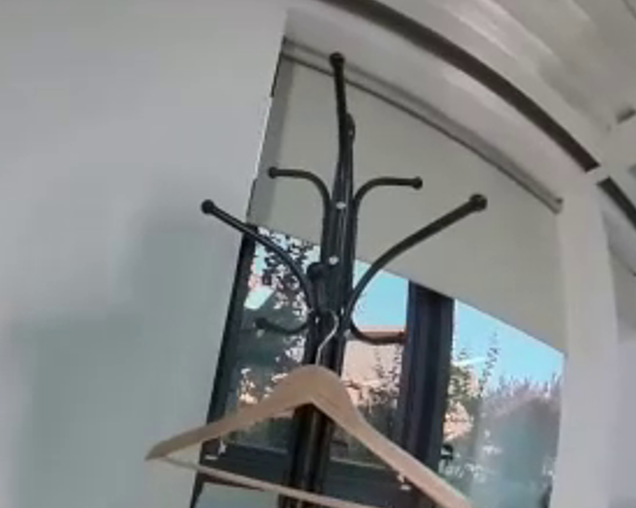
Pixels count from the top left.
Where in the image do you see a rack, and how far from the camera (in meters)? Write "N/A" for anything that's not in the picture.
x=340, y=233, 0.533 m
